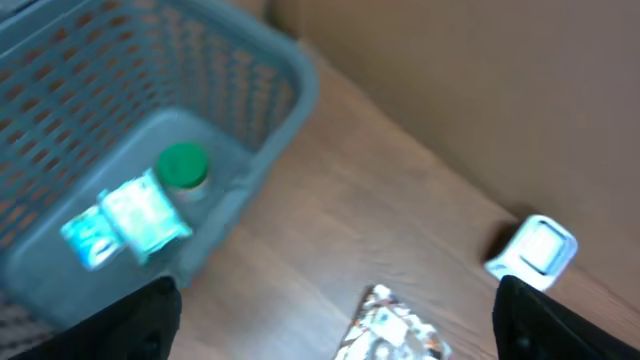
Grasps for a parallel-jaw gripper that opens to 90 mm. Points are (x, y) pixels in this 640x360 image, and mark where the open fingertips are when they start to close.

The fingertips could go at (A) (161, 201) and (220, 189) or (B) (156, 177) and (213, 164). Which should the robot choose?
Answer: B

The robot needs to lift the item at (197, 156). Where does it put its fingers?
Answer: [[154, 182], [214, 161]]

